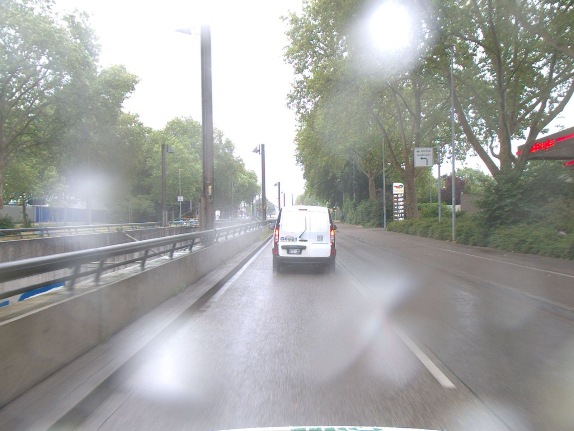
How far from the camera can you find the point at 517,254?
1964 centimetres

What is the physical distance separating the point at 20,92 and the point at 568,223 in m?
41.4

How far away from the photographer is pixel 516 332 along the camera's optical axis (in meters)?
7.84

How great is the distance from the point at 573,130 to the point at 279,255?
21953 millimetres

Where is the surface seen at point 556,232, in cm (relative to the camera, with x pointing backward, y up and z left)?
(-1904, -53, -899)

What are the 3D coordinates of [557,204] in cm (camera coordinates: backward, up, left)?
(-2074, 37, -985)

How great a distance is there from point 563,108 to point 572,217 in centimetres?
1436

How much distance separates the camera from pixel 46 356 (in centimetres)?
490

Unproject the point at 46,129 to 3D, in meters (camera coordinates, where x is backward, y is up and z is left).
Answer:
(-50.08, 7.00, 20.49)

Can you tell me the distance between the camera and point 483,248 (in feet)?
77.8

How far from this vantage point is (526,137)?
3586 cm

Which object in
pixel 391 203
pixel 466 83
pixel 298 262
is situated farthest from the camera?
pixel 391 203

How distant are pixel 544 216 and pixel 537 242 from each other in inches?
184

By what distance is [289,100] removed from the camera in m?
49.8

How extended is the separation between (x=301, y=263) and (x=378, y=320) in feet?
20.7

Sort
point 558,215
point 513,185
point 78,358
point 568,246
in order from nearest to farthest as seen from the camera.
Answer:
point 78,358, point 568,246, point 558,215, point 513,185

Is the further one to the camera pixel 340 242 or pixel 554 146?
pixel 554 146

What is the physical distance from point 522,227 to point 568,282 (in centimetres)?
1007

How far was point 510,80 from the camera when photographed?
29485 mm

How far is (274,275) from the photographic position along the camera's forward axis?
1477cm

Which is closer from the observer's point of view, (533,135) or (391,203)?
(533,135)

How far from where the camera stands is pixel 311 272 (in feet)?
50.3

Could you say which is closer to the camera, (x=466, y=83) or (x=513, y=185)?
(x=513, y=185)
